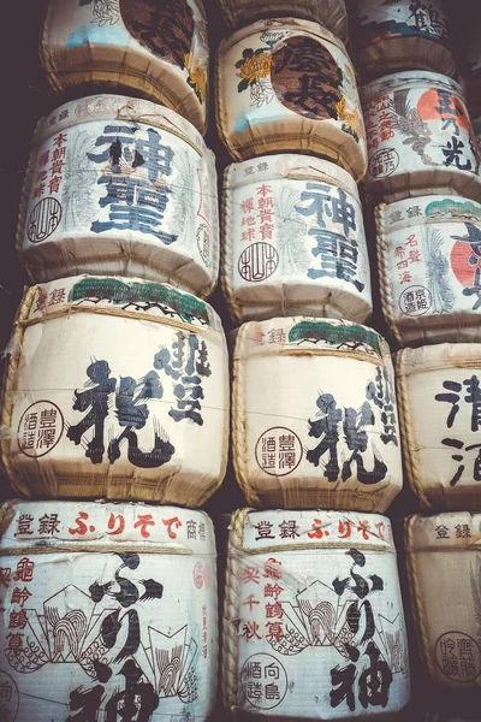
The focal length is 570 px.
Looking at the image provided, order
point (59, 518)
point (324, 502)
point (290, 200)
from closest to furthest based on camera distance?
point (59, 518), point (324, 502), point (290, 200)

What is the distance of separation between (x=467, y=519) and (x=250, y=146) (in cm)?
136

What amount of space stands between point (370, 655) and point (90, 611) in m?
0.68

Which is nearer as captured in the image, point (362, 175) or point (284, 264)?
point (284, 264)

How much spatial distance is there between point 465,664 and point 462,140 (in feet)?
5.85

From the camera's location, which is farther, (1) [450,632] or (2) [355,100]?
(2) [355,100]

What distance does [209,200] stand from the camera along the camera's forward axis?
1777 millimetres

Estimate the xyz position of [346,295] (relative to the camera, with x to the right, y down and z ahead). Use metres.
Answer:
(0.32, -0.20, 1.72)

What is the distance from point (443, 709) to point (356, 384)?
2.93 ft

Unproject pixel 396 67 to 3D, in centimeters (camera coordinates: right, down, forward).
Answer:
(67, -125, 242)

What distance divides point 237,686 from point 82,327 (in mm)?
918

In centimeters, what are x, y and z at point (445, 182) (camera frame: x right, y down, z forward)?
(75, -66, 209)

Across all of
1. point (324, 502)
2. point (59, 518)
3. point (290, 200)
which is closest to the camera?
point (59, 518)

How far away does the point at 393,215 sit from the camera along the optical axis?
2.05 m

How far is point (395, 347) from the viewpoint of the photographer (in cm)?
194

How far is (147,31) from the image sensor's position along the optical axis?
1.73 meters

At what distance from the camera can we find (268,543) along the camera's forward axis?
1.41 m

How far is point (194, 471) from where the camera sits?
4.57 ft

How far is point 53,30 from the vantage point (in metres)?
1.71

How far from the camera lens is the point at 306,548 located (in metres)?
1.39

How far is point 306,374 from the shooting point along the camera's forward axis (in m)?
1.55

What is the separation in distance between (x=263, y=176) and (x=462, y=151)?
838 millimetres

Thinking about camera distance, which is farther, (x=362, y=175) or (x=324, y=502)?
(x=362, y=175)
